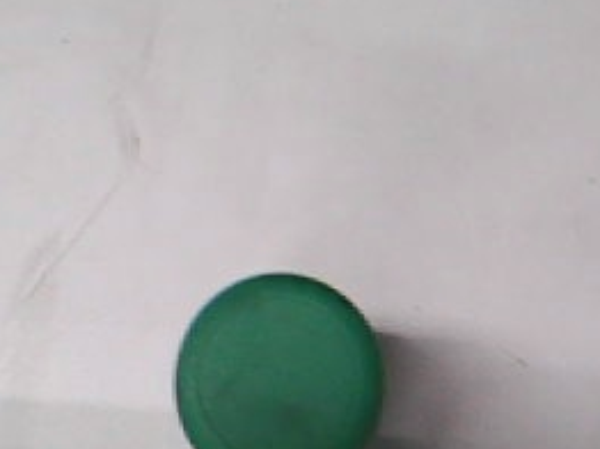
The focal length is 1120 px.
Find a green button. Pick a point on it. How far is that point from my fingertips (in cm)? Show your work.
Where the fingertips would meet: pixel (348, 420), depth: about 11.7 cm
Green button: pixel (278, 372), depth: about 20.2 cm
Ahead = object depth - fingertip depth = 20.2 - 11.7 = 8.5 cm
Right of the fingertips: about -1.0 cm
Down from the fingertips: about 1.5 cm
Straight-line distance = sqrt(ahead^2 + right^2 + down^2) = sqrt(8.5^2 + (-1.0)^2 + 1.5^2) = 8.7 cm
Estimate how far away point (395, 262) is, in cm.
28.4
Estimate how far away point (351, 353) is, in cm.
20.3
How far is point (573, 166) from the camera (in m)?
0.290
